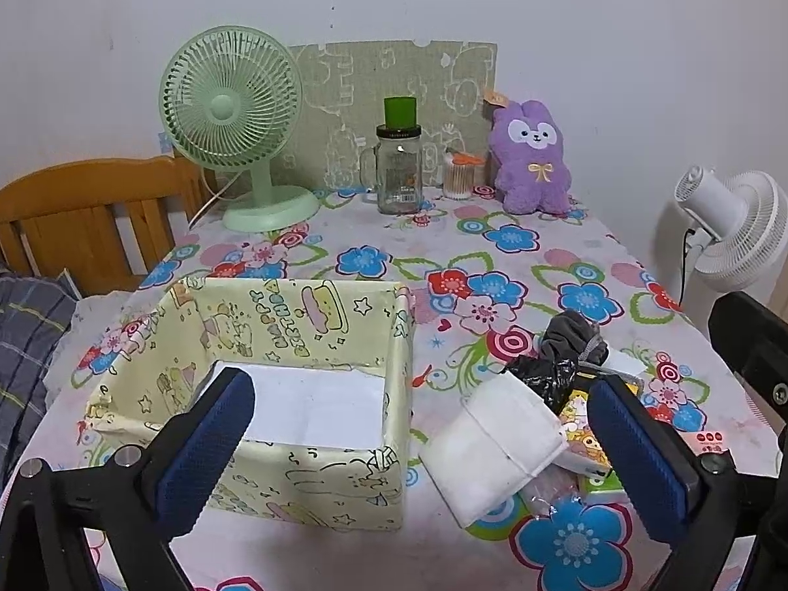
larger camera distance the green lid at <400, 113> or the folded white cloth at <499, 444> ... the green lid
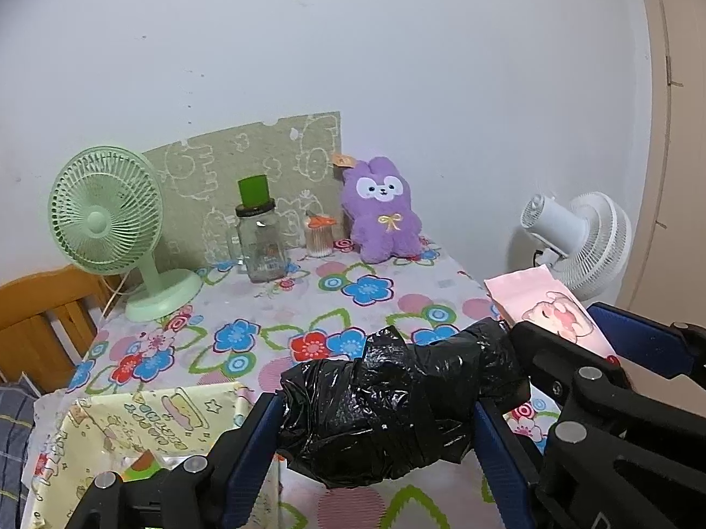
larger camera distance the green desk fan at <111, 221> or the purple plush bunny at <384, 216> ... the purple plush bunny
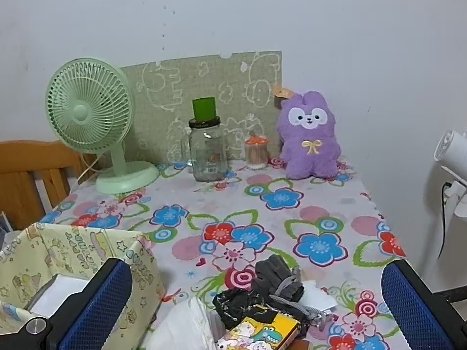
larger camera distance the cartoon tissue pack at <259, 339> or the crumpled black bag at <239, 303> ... the crumpled black bag
